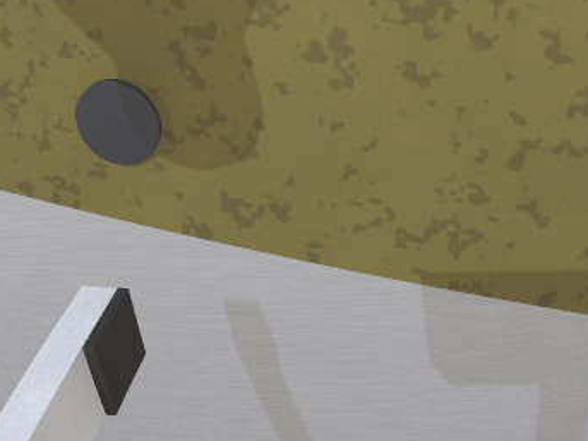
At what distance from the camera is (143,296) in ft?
0.677

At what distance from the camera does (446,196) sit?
0.554 ft

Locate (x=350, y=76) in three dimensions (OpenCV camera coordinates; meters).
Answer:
(0.012, -0.031, 0.157)

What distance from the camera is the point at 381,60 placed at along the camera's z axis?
153mm

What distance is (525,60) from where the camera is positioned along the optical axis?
0.146m

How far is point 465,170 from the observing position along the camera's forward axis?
16.4 centimetres

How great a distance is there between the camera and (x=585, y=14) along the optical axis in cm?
13.8

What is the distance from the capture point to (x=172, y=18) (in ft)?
0.515

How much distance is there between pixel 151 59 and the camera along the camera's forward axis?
164 millimetres

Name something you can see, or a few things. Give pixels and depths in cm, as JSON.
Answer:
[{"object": "coin", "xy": [119, 122], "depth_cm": 17.2}]
